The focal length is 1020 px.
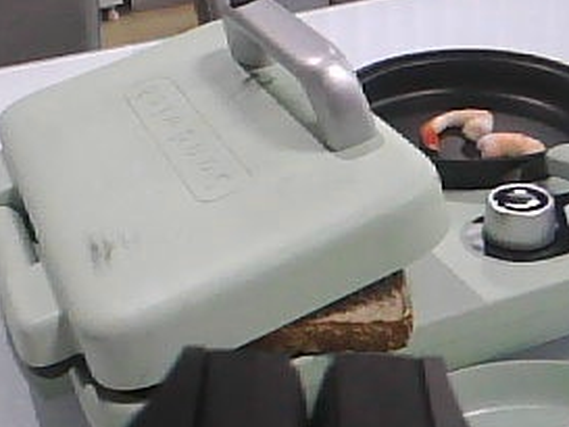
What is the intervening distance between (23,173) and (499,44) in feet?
1.680

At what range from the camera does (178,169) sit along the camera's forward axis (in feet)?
1.541

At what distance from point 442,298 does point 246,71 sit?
0.165 metres

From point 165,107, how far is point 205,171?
0.078 metres

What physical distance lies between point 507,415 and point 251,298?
0.139 metres

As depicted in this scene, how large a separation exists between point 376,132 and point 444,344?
0.099 m

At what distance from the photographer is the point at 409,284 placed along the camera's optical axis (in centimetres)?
46.5

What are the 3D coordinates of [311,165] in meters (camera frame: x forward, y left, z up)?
(0.443, -0.012, 0.021)

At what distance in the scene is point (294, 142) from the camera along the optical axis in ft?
1.516

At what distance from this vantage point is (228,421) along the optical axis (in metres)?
0.101

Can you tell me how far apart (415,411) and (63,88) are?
1.667ft

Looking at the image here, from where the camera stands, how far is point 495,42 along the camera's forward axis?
0.899 metres

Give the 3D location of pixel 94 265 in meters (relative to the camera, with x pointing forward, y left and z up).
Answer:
(0.423, 0.078, -0.021)

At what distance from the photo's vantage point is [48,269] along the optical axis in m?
0.444

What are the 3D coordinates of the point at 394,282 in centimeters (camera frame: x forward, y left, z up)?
(43.7, -4.7, -3.0)

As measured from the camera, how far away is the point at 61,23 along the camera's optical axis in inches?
50.26

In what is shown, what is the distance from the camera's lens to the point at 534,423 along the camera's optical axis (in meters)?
0.455

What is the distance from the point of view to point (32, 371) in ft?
1.407
